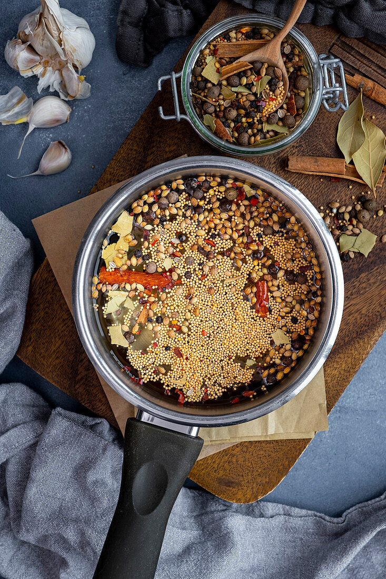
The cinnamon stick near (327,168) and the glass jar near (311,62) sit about 0.066m from each other.
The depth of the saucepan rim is 0.392m.
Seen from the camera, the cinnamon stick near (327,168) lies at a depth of 0.402m.
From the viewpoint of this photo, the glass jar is 0.394m away.
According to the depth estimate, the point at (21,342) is 0.433m from the camera.
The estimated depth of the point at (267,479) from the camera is 0.428m.
